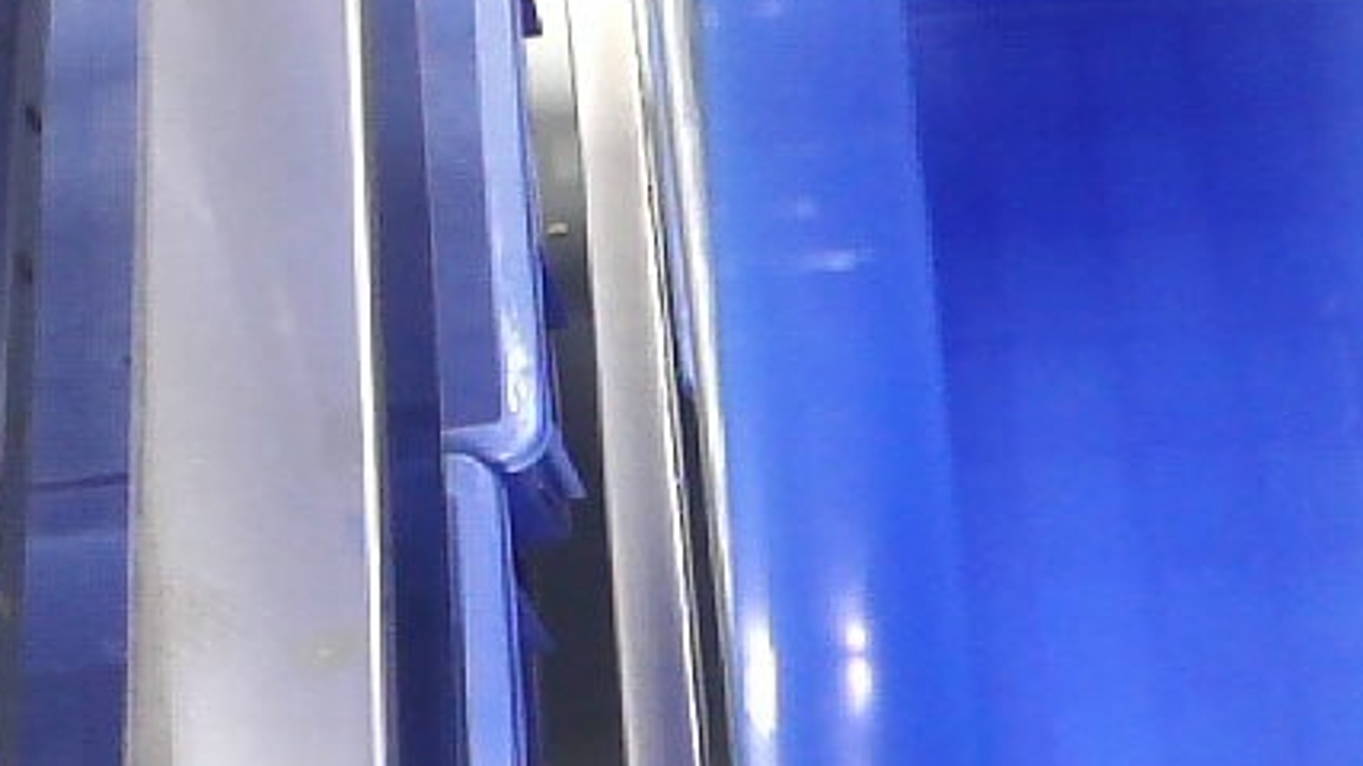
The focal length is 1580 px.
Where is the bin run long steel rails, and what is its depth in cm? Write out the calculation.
Pixel: (260, 489)
Edges: (135, 585), (378, 585)
Span in the image = 378 - 135 = 243 px
Physical span ≈ 3.7 cm
Depth = focal length × physical span / span in the image = 1580 × 3.7 / 243 = 24.1 cm
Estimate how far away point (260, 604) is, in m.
0.247
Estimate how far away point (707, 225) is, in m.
0.102
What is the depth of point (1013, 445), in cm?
28.0
